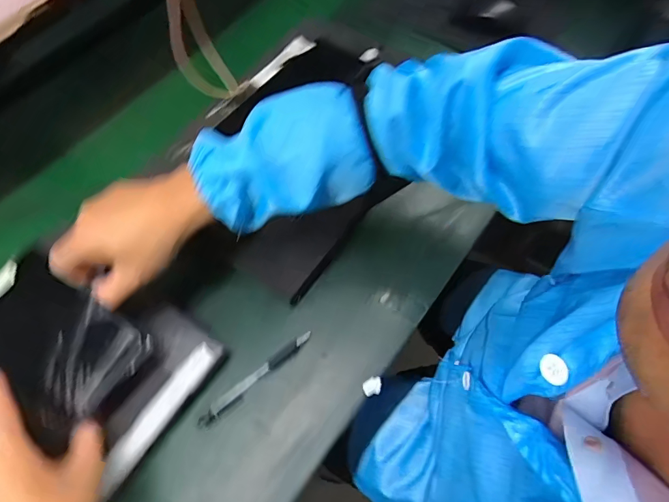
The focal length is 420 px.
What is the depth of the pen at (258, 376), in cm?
43.3
